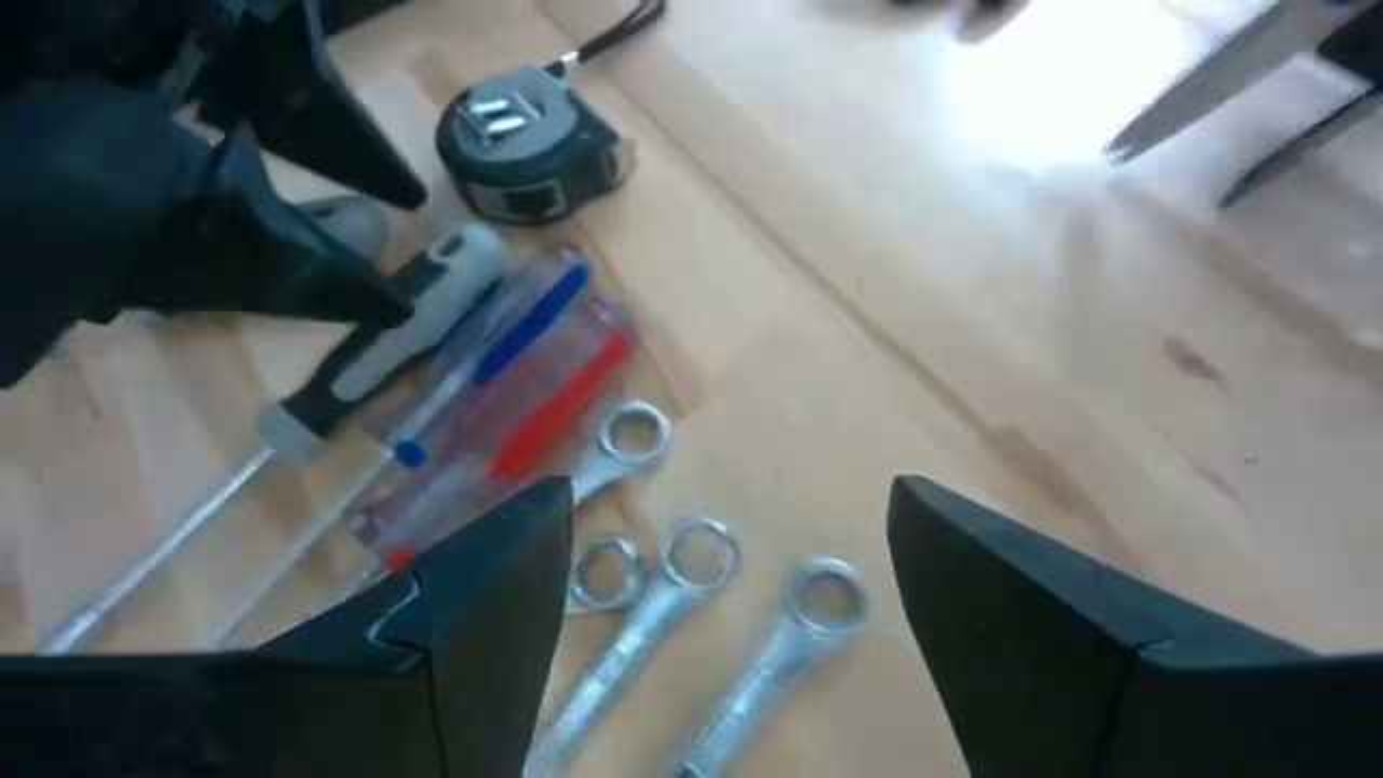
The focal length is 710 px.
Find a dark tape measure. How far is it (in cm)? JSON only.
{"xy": [534, 154], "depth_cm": 25.7}
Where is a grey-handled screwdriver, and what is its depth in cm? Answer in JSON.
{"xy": [448, 277], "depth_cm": 23.5}
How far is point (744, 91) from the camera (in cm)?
30.2
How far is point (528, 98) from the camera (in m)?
0.271
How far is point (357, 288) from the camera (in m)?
0.204
